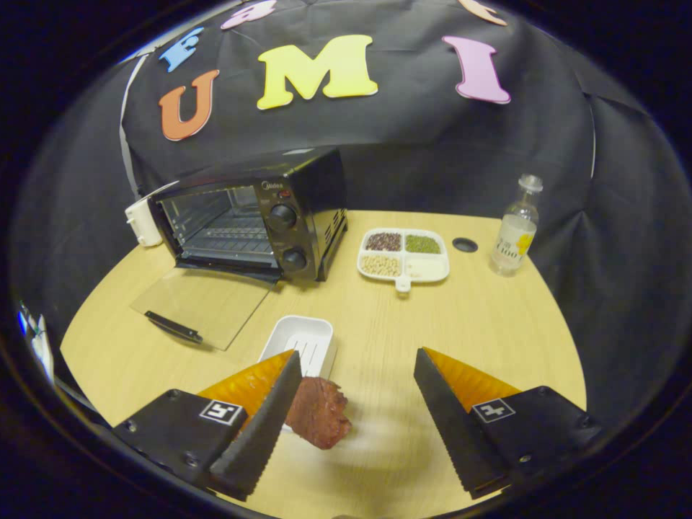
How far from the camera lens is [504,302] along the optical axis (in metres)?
0.299

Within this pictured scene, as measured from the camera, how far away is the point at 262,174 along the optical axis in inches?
10.42

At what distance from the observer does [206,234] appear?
45.9cm

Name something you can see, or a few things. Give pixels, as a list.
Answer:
- reddish food (318, 413)

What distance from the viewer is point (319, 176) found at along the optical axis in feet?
1.084

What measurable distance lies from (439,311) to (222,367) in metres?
0.318

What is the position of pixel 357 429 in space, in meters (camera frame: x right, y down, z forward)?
(0.008, 0.199, 0.172)

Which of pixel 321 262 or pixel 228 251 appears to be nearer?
pixel 321 262

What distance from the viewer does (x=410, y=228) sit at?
1.543 ft

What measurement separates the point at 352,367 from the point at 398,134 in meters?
0.614

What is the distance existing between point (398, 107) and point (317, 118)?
22.4 centimetres

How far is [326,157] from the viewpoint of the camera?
1.165 feet

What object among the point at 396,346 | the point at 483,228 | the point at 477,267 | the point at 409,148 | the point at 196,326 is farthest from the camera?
the point at 409,148

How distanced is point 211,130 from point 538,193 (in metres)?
0.902

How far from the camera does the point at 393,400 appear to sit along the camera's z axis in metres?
0.202

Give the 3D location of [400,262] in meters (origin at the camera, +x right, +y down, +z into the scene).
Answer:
(0.092, 0.006, 0.387)

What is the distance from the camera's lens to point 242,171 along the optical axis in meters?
0.301

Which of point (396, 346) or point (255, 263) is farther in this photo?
point (255, 263)
